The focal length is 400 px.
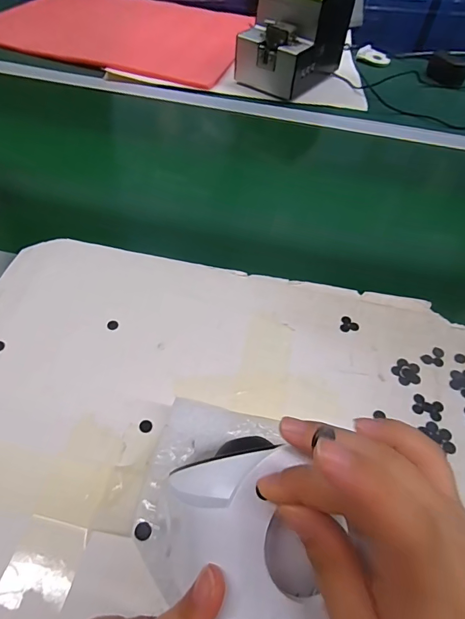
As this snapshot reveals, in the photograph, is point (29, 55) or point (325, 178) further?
point (325, 178)

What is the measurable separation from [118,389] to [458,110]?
776 millimetres

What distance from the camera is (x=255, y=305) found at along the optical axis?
41.0cm

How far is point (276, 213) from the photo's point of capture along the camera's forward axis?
4.104 ft

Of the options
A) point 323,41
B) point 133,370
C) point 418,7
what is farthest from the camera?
point 418,7

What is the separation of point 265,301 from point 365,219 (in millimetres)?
940

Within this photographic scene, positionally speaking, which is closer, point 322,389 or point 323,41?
point 322,389

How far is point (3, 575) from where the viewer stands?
25.8 cm

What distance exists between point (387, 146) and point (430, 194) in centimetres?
19.4

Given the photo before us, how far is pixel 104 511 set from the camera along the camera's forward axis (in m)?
0.284

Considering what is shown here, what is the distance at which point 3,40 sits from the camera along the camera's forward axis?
77.6cm

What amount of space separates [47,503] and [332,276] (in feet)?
3.747

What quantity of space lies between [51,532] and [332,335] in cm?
28.6

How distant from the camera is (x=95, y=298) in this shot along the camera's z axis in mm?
399

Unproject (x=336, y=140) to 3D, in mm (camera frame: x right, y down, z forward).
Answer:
(292, -480, 1120)

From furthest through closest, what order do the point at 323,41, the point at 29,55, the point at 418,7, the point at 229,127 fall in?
the point at 229,127 → the point at 418,7 → the point at 29,55 → the point at 323,41

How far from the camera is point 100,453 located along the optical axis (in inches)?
12.19

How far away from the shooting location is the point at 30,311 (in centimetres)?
38.3

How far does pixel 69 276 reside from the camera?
16.09 inches

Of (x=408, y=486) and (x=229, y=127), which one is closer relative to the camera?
(x=408, y=486)

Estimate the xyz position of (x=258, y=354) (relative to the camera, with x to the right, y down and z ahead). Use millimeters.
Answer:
(25, 43, 379)

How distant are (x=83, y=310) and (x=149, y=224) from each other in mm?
982

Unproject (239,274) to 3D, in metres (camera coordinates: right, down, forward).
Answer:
(0.008, -0.039, 0.433)
